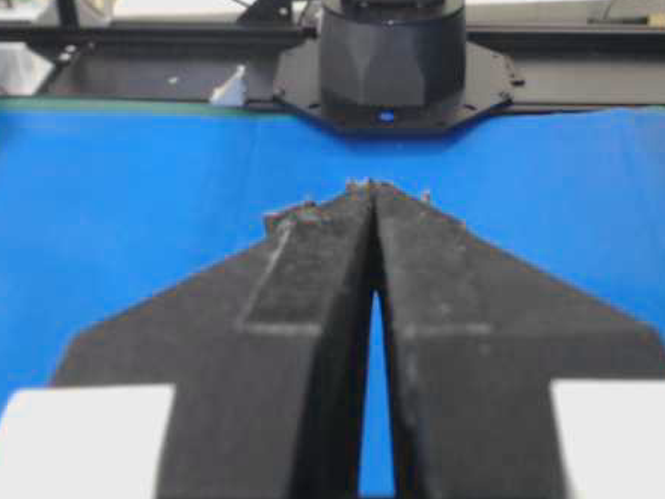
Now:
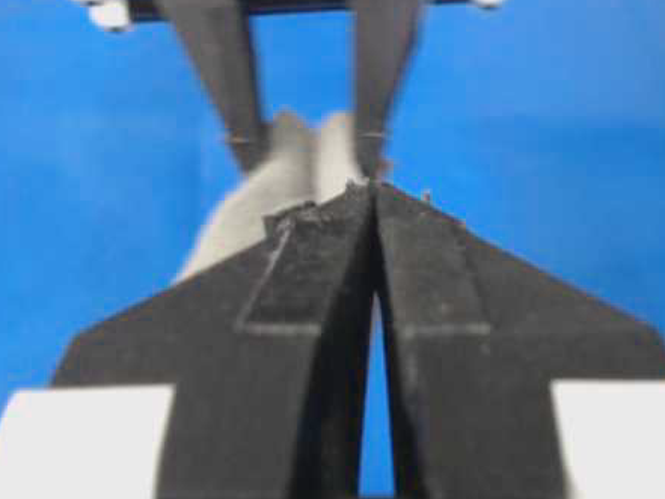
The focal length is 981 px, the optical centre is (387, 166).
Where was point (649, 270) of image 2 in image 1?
hidden
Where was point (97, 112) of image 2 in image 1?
[141, 223]
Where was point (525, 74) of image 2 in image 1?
[534, 233]
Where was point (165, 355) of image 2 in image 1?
on the gripper
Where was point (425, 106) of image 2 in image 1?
hidden
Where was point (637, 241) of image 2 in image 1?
hidden
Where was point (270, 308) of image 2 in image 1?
on the gripper
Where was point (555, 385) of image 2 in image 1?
on the gripper
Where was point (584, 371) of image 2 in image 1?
on the gripper
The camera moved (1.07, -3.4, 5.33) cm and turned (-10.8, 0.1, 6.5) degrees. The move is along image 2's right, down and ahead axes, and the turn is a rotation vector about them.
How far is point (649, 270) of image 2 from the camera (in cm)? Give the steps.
In image 1: hidden, so can't triangulate
Depth by eye ≈ 48.9 cm
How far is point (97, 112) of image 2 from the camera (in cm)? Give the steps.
In image 1: (141, 223)
Lens distortion: small
With the camera's turn undone = (141, 223) rotated by (10.8, -0.1, -6.5) degrees = (136, 66)
Shift in y = 66 - 112 = -46 px
Pixels from centre = 66 - 166 = -100 px
Depth = (focal length × move down - pixels from centre × move ahead) / shift = (981 × (-3.4) - (-100) × 5.33) / (-46) = (-3335.4 - (-533)) / (-46) = -2802.4 / (-46) = 60.9 cm
